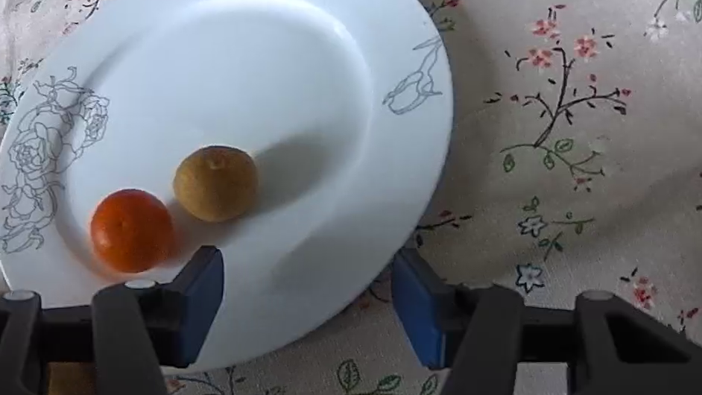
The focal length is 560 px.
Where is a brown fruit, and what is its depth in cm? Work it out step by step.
Pixel: (217, 181)
Edges: (173, 184), (258, 184)
Size in the image = 258 − 173 = 85 px
True size ≈ 3.0 cm
Distance from the camera = focal length × true size ÷ size in the image = 560 × 3.0 ÷ 85 = 19.8 cm
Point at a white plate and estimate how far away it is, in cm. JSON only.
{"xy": [299, 57], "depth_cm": 23.3}
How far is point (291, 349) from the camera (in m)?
0.17
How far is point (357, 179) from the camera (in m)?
0.19
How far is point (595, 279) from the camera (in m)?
0.15
